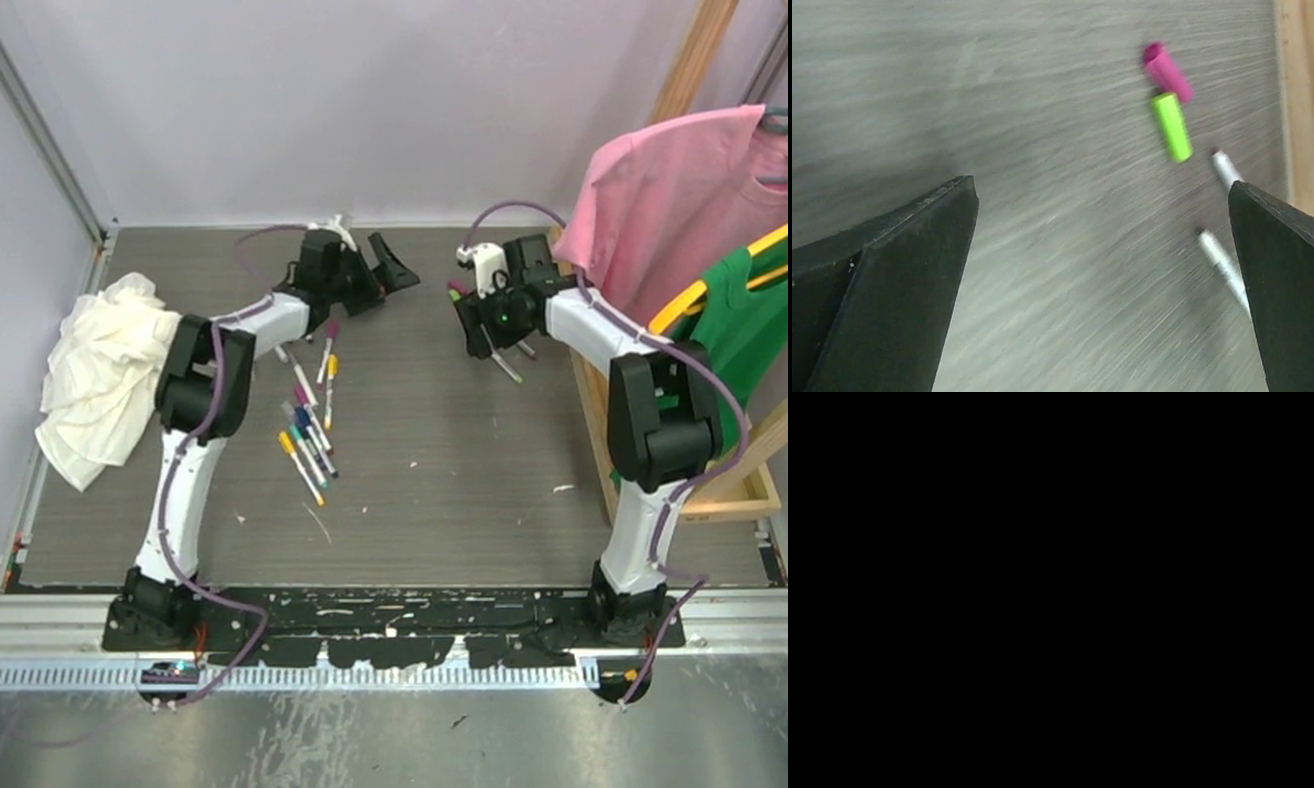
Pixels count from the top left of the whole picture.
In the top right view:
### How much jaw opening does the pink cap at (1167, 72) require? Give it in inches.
Somewhere near 0.6 inches.

